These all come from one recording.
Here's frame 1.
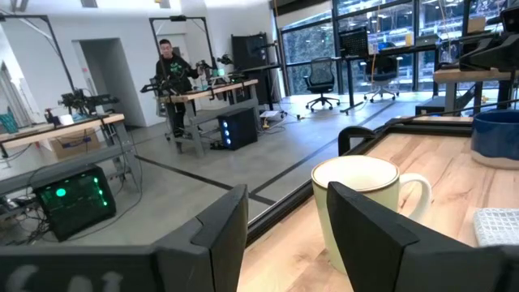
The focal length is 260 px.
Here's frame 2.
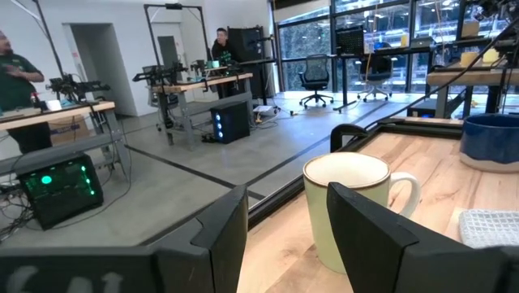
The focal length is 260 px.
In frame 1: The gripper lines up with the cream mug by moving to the right.
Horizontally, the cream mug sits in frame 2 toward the right.
